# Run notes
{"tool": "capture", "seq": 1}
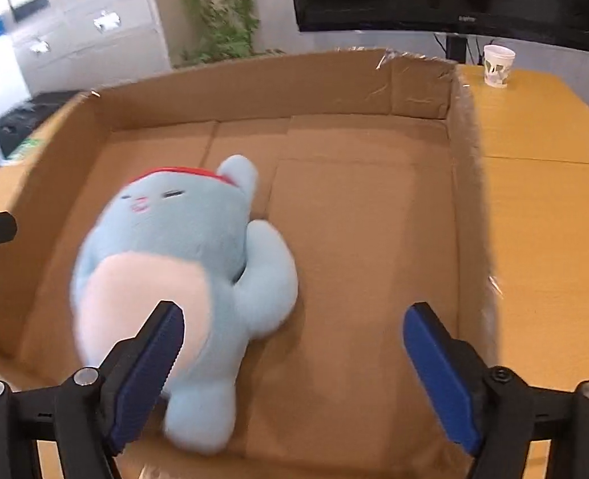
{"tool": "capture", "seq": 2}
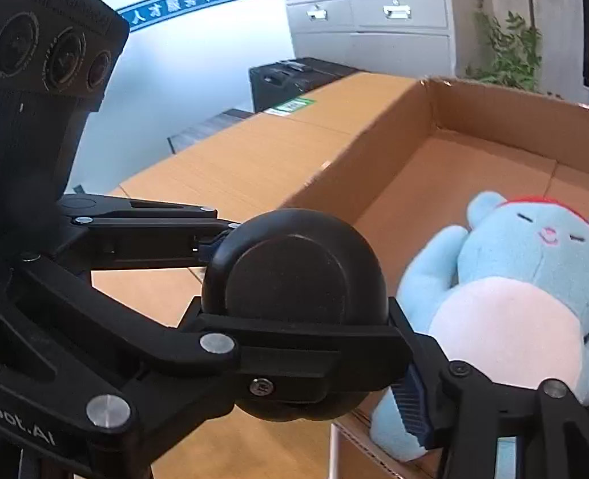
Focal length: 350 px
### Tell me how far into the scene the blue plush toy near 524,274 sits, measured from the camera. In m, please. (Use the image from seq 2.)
0.174

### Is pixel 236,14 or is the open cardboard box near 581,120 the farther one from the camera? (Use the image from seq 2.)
pixel 236,14

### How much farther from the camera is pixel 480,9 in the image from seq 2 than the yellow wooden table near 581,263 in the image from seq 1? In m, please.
0.620

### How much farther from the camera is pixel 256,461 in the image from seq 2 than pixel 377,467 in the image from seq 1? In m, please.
0.037

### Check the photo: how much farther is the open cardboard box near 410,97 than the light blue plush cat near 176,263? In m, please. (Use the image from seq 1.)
0.117

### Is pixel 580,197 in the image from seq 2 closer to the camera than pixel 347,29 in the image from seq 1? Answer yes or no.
Yes

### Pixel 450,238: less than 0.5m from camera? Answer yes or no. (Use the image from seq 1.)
Yes

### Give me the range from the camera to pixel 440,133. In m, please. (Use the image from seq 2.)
0.408

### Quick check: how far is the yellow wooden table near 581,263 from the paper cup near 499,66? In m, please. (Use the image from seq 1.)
0.478

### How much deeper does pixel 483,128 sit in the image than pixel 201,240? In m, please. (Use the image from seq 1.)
0.262

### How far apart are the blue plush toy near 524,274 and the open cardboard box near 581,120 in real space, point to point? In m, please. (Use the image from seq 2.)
0.229

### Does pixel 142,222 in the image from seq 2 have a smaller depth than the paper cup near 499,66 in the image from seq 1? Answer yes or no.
Yes

